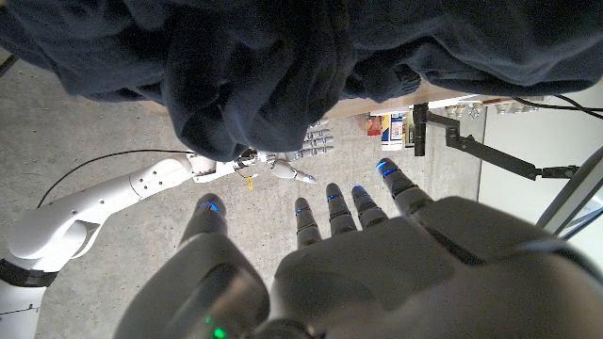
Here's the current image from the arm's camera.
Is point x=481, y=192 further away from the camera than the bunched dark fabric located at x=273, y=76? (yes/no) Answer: yes
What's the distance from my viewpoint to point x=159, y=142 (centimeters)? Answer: Estimated at 84 centimeters.
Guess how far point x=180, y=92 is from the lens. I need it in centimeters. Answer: Approximately 12 centimeters.
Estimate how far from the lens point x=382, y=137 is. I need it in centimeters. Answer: I'd estimate 114 centimeters.
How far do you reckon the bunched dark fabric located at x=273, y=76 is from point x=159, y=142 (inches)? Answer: ~37 inches
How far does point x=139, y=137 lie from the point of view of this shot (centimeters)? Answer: Close to 81 centimeters.
